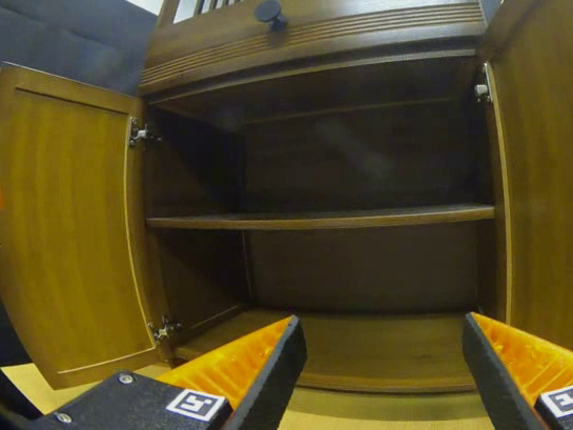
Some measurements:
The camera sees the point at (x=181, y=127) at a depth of 61.8 cm.
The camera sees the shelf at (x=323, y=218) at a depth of 41.6 cm.
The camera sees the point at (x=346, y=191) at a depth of 70.8 cm.
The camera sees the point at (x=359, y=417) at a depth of 44.0 cm.
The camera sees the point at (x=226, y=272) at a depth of 76.7 cm.
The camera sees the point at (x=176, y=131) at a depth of 60.5 cm.
